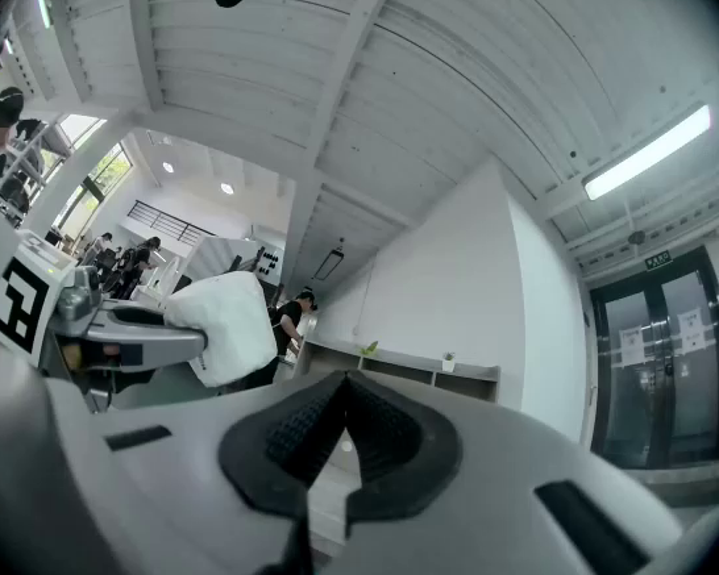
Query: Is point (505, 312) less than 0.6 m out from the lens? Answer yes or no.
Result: No.
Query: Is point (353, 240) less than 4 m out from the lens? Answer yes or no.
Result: Yes.
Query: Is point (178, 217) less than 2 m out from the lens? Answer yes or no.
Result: No.
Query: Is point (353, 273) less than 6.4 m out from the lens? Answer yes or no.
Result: Yes.
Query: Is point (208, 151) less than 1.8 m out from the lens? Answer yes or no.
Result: No.
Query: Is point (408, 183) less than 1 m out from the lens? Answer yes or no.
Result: No.
